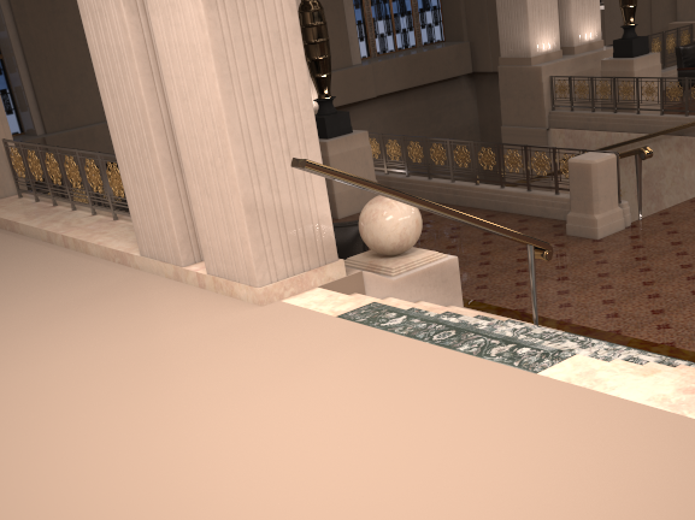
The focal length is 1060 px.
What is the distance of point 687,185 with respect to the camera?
15859mm

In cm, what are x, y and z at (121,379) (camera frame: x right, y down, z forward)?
(-136, 72, 647)

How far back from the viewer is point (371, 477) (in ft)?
15.5

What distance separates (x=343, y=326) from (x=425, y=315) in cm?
52

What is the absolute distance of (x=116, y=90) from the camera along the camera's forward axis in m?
8.27

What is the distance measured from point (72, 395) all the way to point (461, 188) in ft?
26.2

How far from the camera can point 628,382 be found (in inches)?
209

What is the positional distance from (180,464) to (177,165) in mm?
3439

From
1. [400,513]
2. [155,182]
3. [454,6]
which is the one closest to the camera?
[400,513]

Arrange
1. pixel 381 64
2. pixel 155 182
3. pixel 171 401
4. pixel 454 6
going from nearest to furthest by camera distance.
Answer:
1. pixel 171 401
2. pixel 155 182
3. pixel 381 64
4. pixel 454 6

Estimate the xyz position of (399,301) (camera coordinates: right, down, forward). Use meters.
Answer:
(0.38, 0.31, 7.99)

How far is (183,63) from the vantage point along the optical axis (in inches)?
290

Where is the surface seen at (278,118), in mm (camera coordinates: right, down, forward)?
(-446, -915, 7403)

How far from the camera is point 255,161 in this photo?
734 cm

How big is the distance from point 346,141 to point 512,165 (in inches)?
87.2

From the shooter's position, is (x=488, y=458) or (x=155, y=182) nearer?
(x=488, y=458)

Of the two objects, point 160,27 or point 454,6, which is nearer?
point 160,27

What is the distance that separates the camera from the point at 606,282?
9919 millimetres

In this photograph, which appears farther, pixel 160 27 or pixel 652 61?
pixel 652 61

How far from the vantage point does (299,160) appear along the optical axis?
6.83 meters

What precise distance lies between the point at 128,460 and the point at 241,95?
2.81m

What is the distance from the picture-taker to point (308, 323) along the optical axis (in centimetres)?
697

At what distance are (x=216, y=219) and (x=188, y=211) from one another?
26.2 inches
